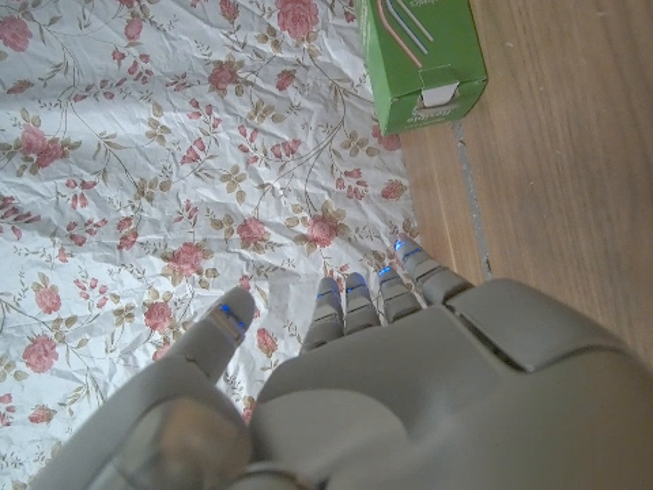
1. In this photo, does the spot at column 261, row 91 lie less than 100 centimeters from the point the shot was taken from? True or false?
true
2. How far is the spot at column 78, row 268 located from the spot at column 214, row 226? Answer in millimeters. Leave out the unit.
245
